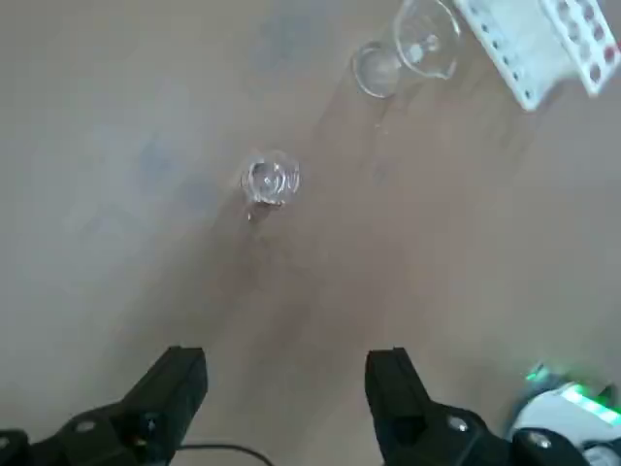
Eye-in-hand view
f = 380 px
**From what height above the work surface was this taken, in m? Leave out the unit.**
0.41

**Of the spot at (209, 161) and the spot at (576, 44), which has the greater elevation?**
spot at (576, 44)

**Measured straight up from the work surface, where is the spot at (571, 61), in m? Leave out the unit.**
0.09

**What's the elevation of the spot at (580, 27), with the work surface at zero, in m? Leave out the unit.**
0.10

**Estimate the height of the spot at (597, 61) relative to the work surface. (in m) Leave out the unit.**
0.10

